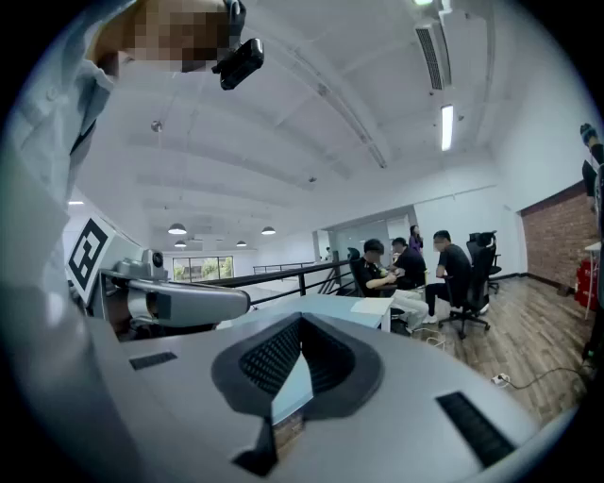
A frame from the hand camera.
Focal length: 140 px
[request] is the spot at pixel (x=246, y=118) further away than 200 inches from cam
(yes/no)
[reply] no
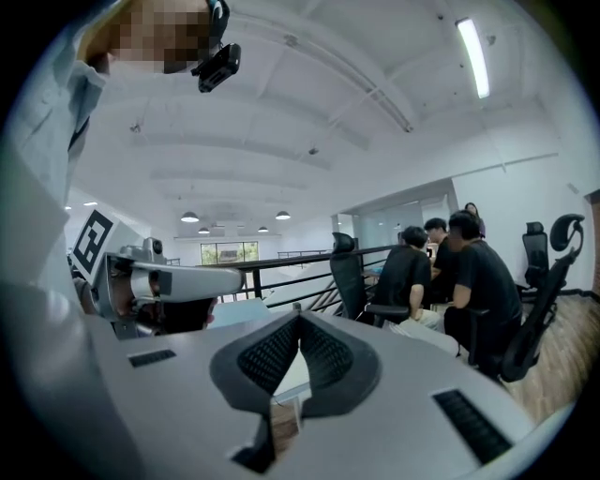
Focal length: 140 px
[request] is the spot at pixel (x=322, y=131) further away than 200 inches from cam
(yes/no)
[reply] no
